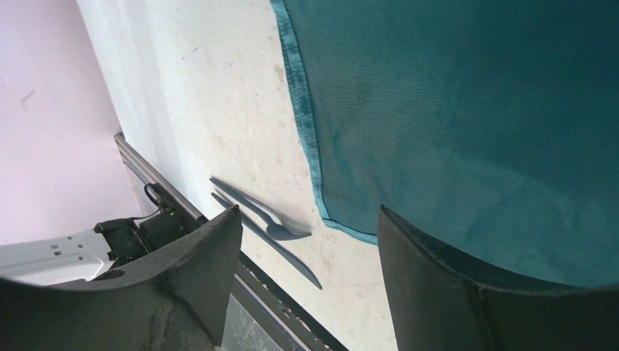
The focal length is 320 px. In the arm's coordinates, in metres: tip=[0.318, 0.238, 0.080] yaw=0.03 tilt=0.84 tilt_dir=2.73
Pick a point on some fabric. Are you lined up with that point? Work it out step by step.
Fabric: pixel (454, 93)
Spot straight below the gripper: (388, 161)
Offset right in the picture ≈ 0.028 m
Offset up in the picture ≈ 0.049 m
Picture right, in the arm's axes = (cos(yaw), sin(yaw)) = (cos(0.03), sin(0.03)) = (1.000, 0.030)
Picture up, in the arm's axes = (-sin(yaw), cos(yaw)) = (-0.030, 1.000)
Move = offset right × picture right + offset up × picture up = 0.028 × (1.000, 0.030) + 0.049 × (-0.030, 1.000) = (0.027, 0.050) m
Goal = tip + move = (0.318, 0.238) + (0.027, 0.050) = (0.345, 0.288) m
Distance to move = √(0.027² + 0.050²) = 0.057 m
Lined up (within 0.02 m)? 0.057 ≥ 0.02, so no
